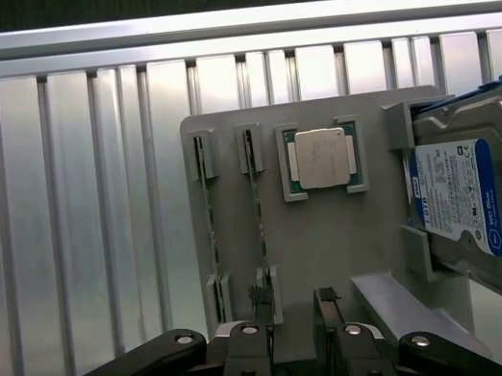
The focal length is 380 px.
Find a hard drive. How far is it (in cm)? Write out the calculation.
Position in the image: (489, 188)
Edges: (489, 90), (498, 292)
Size in pixels = √((498 − 489)² + (292 − 90)²) = 202 px
Actual size ≈ 10.1 cm
Distance from the camera = focal length × actual size ÷ size in pixels = 380 × 10.1 ÷ 202 = 19.0 cm
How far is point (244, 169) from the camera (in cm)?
27.4
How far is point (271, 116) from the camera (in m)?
0.30
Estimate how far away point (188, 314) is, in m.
0.30
